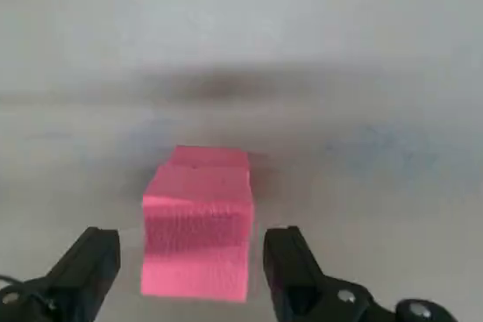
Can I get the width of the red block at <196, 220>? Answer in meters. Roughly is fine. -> 0.06 meters, roughly.
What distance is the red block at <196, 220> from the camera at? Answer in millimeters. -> Approximately 183 millimeters.
